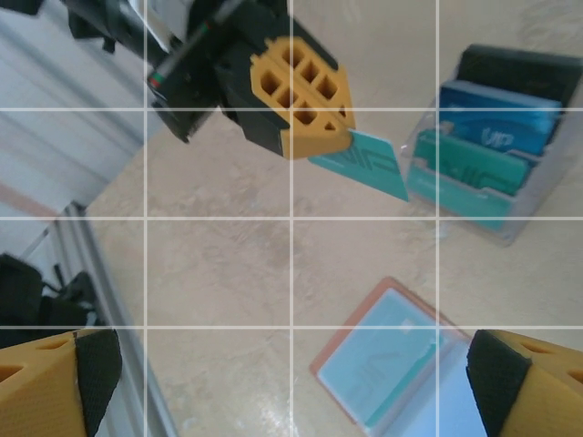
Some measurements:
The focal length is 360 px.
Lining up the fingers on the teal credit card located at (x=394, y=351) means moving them 8 cm right and 14 cm down.
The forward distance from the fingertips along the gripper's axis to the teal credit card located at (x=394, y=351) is 13 cm.
